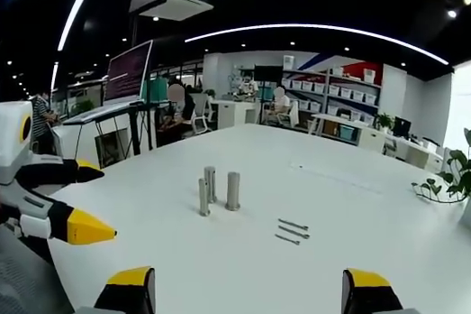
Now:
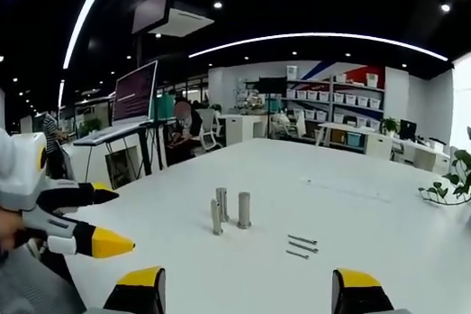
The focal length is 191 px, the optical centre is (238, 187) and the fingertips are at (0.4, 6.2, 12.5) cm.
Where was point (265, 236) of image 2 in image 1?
[254, 219]
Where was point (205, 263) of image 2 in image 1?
[191, 246]
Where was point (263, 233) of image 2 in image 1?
[252, 215]
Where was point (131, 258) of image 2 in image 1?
[112, 245]
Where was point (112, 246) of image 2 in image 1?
[89, 232]
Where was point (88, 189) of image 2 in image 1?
[72, 165]
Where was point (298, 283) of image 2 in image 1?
[288, 270]
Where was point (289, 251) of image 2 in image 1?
[279, 236]
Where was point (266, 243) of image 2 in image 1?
[255, 226]
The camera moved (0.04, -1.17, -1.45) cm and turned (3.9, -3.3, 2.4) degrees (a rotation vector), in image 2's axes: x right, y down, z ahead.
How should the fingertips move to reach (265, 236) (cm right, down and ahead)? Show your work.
Same point in image 1: (254, 219)
Lens distortion: small
Corrected for the turn = (254, 219) rotated by (-3.9, 3.3, -2.4) degrees = (267, 232)
Shift in y = 232 - 236 = -4 px, too small to triangulate
Depth ~ 31.8 cm
Right of the camera ~ 4.6 cm
Down from the camera ~ 8.5 cm
Offset = (right, down, depth) - fingertips = (4.6, 8.5, 31.8) - (0.4, 6.2, 12.5) = (4.2, 2.3, 19.3) cm
Between the fingers? no
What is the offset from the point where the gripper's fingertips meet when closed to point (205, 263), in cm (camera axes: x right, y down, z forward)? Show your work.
Same point in image 1: (191, 246)
Lens distortion: small
Corrected for the turn = (191, 246) rotated by (-3.9, 3.3, -2.4) degrees = (204, 261)
Shift in y = 261 - 263 = -2 px, too small to triangulate
Depth ~ 26.0 cm
Right of the camera ~ -4.7 cm
Down from the camera ~ 11.1 cm
Offset = (right, down, depth) - fingertips = (-4.7, 11.1, 26.0) - (0.4, 6.2, 12.5) = (-5.1, 4.9, 13.5) cm
Between the fingers? no
